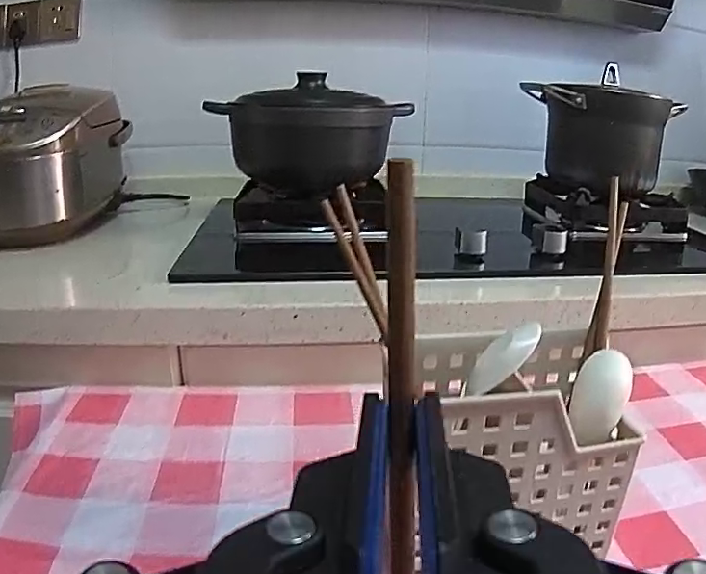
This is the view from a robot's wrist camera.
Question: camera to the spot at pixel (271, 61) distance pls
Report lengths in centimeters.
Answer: 105.2 cm

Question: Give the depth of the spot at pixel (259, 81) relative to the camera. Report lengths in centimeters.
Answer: 106.3 cm

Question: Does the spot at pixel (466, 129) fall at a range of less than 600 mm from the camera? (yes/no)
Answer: no

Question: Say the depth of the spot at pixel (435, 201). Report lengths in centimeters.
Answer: 102.8 cm

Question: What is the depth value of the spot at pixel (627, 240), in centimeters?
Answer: 81.3 cm

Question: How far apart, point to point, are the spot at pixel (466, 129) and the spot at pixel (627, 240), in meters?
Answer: 0.435 m

